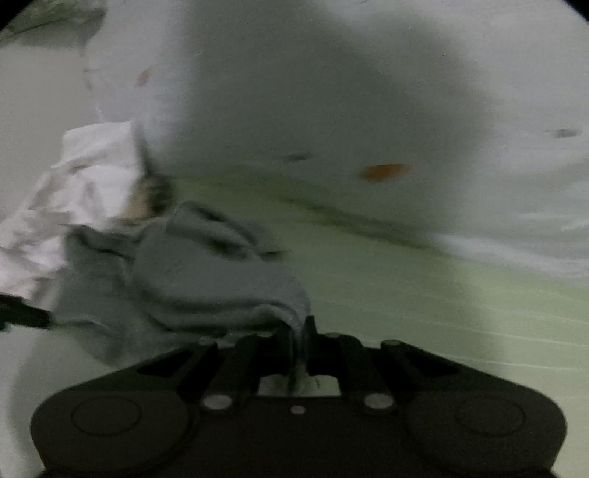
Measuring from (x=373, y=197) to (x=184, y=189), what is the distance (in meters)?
0.363

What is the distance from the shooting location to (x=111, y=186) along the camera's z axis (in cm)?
44.4

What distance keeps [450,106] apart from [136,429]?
0.312 m

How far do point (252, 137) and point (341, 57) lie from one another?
0.176m

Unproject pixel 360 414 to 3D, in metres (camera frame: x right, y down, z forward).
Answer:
(0.013, 0.035, 0.050)

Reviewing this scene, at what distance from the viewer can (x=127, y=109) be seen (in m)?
0.389

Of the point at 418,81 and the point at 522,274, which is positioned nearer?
the point at 418,81

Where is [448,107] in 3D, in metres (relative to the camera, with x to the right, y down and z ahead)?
(0.147, -0.146, 0.215)

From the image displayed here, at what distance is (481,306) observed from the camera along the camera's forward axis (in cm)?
29.6

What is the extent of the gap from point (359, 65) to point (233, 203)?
1.054 feet

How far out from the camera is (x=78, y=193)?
0.415 meters

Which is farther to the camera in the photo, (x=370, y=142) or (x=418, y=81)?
(x=370, y=142)

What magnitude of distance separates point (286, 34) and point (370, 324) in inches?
13.31

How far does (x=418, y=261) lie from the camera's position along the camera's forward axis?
0.371 metres

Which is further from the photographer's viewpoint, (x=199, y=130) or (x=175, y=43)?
(x=199, y=130)

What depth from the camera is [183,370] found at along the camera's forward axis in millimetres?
65

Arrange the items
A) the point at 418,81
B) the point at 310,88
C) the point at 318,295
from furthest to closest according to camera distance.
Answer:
the point at 318,295
the point at 310,88
the point at 418,81

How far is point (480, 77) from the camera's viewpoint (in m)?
0.181

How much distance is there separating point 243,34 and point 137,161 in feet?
1.101

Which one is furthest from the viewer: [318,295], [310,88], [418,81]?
[318,295]

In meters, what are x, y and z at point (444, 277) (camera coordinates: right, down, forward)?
(0.200, 0.034, 0.343)

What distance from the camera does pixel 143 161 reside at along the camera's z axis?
0.452 meters

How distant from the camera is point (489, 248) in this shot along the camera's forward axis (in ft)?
1.069
